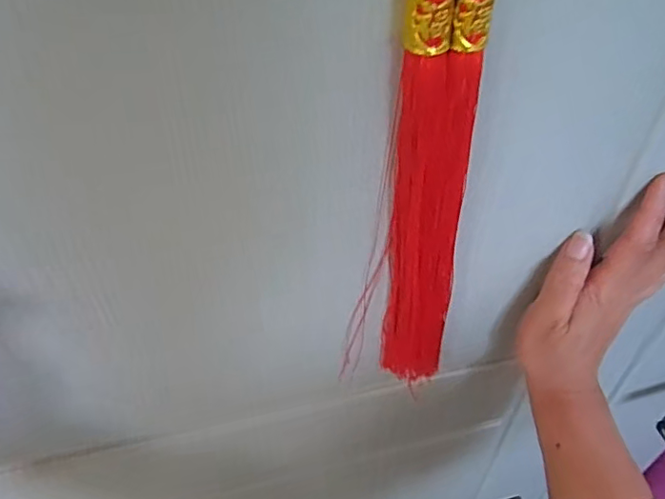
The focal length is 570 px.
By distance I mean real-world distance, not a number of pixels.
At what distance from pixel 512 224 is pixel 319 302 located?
11.8 cm

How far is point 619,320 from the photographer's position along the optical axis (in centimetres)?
35.0

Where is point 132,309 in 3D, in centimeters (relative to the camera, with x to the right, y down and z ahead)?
(-9.7, 2.9, 30.0)

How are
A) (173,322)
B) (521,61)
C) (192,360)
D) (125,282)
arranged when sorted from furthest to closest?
(192,360), (173,322), (125,282), (521,61)

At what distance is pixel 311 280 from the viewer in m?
0.31

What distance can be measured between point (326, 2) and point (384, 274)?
0.16 m

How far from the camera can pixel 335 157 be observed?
0.25m

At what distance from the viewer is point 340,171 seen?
26.0 cm

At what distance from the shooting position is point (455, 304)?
357 millimetres

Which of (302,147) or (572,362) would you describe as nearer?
(302,147)

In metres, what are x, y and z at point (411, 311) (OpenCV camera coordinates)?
(0.045, 0.035, 0.323)

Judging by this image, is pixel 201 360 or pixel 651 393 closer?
pixel 201 360

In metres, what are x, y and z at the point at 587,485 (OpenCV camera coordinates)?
(0.155, 0.143, 0.342)

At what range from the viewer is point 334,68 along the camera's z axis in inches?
8.57

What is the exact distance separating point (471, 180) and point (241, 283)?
126mm

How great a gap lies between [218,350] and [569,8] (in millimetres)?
257

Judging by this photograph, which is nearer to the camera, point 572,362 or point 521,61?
point 521,61

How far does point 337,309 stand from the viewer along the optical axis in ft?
1.11

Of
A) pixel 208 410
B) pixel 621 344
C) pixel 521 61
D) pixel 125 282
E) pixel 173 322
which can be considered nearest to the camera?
pixel 521 61

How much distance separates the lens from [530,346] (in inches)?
14.12

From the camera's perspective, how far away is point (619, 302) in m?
0.34

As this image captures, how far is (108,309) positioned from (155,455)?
6.48 inches

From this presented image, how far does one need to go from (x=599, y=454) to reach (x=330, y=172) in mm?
244
